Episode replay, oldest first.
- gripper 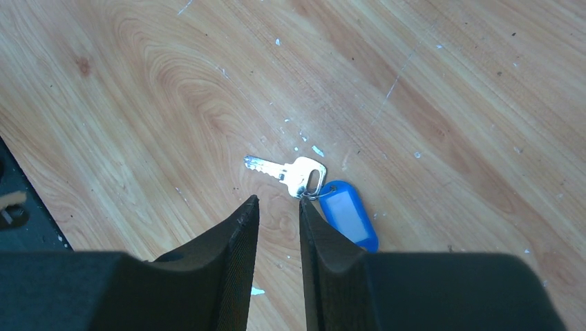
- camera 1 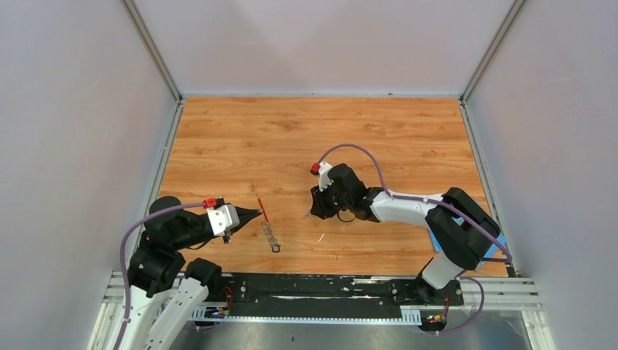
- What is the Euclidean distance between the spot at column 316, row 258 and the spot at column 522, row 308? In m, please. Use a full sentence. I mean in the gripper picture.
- Going straight from the spot at column 316, row 258 to the spot at column 522, row 308 covers 0.046 meters.
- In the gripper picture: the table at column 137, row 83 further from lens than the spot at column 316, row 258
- Yep.
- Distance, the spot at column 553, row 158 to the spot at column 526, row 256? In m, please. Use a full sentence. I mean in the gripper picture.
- The straight-line distance between the spot at column 553, row 158 and the spot at column 526, row 256 is 0.049 meters.
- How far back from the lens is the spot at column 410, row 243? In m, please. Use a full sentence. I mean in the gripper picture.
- The depth at the spot at column 410, row 243 is 0.161 meters.
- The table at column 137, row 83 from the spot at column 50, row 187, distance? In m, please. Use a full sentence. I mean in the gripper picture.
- The Euclidean distance from the table at column 137, row 83 to the spot at column 50, row 187 measures 0.128 meters.
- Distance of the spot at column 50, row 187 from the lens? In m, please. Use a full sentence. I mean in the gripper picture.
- The z-distance from the camera to the spot at column 50, row 187 is 0.250 meters.
